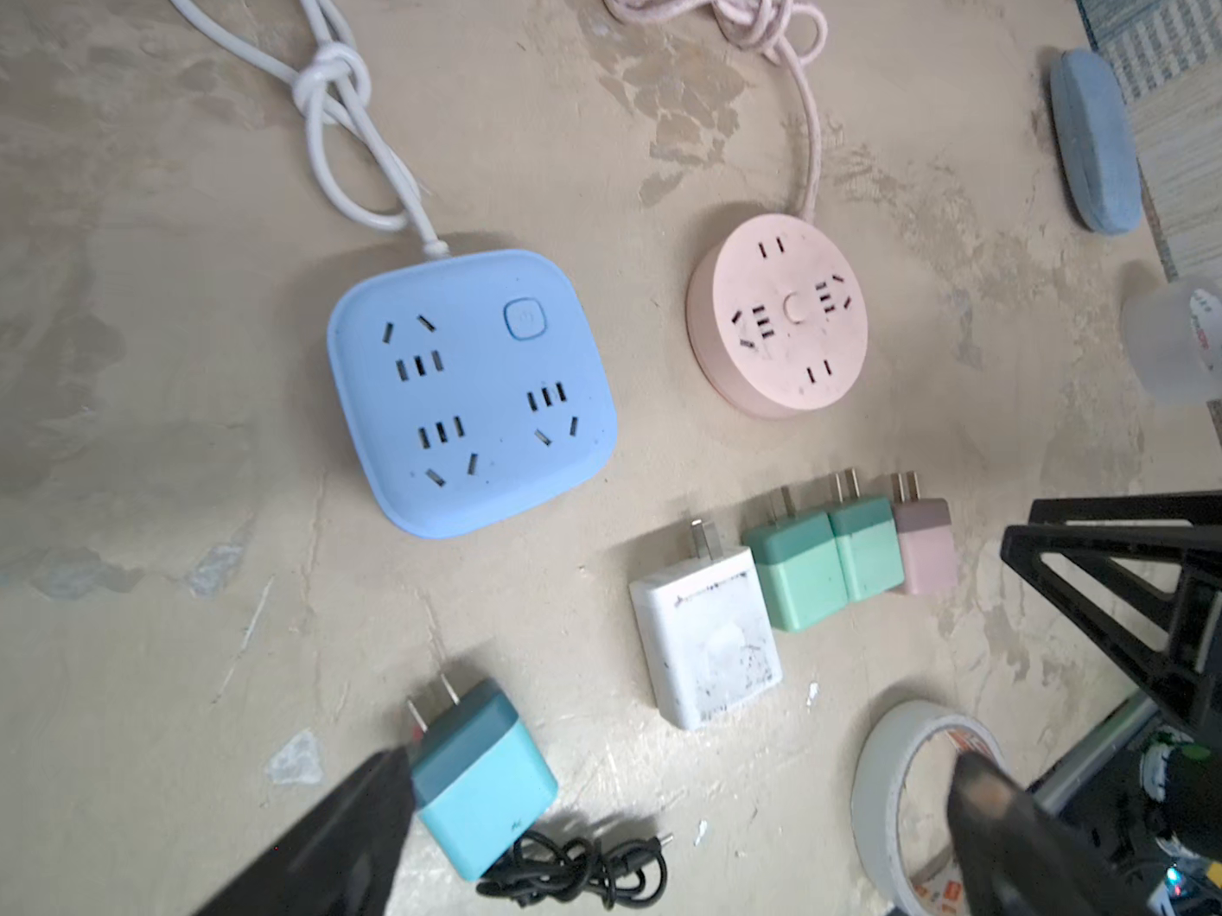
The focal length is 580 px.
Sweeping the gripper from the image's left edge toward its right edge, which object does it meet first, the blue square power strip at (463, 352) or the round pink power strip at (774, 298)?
the blue square power strip
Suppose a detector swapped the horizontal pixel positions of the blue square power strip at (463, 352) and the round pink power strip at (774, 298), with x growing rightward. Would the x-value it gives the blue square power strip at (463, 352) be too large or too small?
too large
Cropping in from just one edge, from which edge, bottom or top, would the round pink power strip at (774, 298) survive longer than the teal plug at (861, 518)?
bottom
